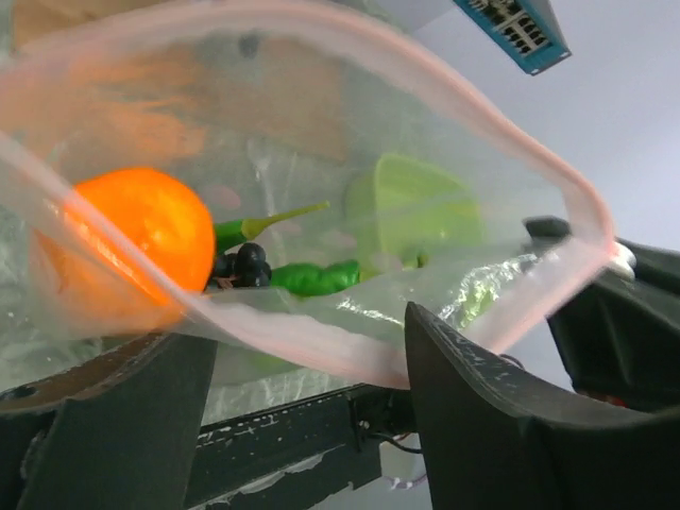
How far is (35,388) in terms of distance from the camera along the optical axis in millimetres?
78

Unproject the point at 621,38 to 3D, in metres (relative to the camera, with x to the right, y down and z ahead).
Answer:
(0.467, -0.359, 0.765)

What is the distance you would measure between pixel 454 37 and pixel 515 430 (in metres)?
1.03

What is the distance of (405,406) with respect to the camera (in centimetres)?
64.0

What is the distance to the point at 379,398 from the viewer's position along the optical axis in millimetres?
643

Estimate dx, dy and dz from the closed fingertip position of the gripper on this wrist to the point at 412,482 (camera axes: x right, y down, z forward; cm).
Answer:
(11.9, 32.5, 53.9)

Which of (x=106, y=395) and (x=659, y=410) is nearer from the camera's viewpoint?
(x=106, y=395)

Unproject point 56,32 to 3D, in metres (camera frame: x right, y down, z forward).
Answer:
(-0.249, -0.196, 0.396)

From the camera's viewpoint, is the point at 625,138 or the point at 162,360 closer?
the point at 162,360

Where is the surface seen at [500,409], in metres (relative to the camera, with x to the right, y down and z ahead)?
(0.024, 0.023, 0.069)

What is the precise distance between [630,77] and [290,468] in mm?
790

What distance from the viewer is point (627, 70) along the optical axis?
758 mm

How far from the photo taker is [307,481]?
52.8 cm

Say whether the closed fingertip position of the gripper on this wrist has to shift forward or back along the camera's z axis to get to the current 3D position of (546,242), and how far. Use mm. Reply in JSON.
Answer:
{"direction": "forward", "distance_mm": 35}

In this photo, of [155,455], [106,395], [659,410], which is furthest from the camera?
[659,410]

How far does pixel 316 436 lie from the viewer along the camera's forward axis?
557 millimetres

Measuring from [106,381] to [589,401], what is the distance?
84 millimetres

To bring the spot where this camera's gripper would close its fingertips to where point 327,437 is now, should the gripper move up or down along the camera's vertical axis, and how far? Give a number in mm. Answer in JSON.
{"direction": "down", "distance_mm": 210}

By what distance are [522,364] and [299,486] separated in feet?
1.68

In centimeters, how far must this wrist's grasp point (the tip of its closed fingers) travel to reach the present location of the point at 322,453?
46.6

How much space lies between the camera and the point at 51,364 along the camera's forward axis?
1.163ft

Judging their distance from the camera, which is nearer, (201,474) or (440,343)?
(440,343)

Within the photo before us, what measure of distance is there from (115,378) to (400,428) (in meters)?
0.61

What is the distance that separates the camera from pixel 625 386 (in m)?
0.20

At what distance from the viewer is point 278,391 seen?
529 millimetres

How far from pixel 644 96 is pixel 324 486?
2.505 ft

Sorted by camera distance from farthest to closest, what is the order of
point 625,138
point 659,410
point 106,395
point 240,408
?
point 625,138, point 240,408, point 659,410, point 106,395
